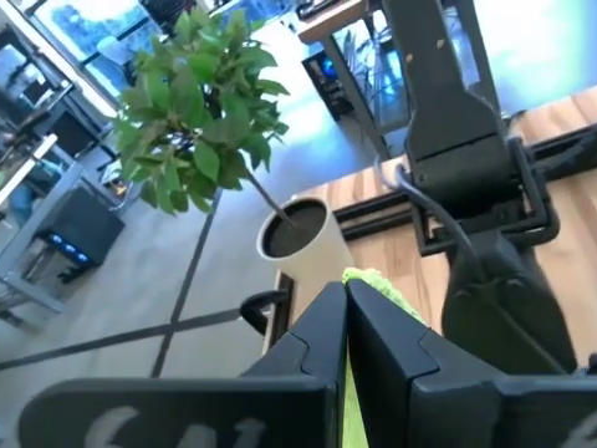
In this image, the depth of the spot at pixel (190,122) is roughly 0.4 metres.
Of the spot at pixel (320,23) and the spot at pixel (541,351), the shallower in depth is the spot at pixel (541,351).
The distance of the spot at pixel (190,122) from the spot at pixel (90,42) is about 5.4 metres.
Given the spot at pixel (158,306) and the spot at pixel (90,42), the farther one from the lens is the spot at pixel (90,42).
